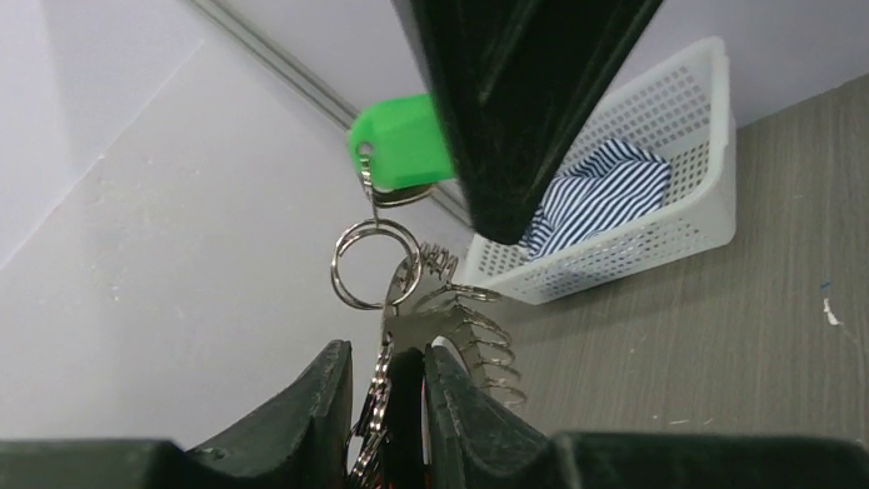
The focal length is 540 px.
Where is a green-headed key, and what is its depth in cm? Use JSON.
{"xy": [401, 140], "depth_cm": 13.5}
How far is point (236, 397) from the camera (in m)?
0.747
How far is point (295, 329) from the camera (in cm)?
81.1
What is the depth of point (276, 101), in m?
0.866
